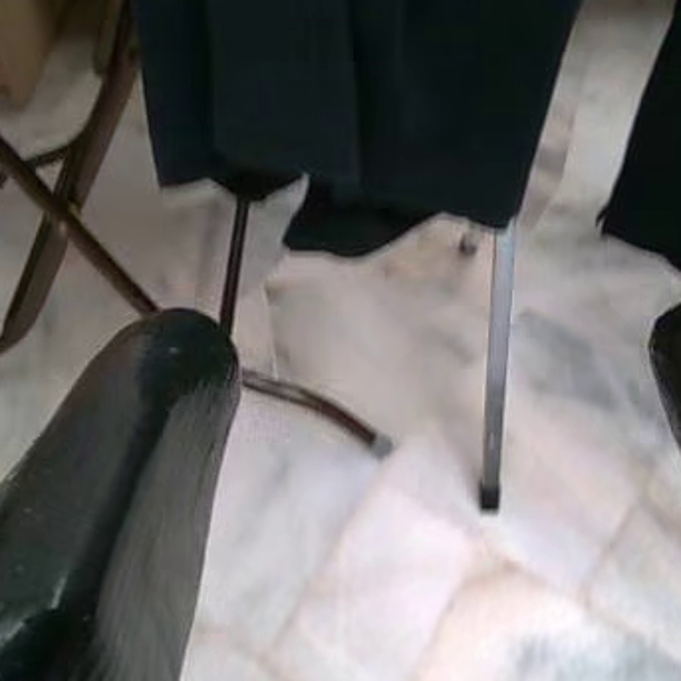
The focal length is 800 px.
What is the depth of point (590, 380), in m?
1.062
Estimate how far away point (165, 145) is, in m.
0.374
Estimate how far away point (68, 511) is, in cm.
6.1
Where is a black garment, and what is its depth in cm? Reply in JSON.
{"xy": [368, 64], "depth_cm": 31.9}
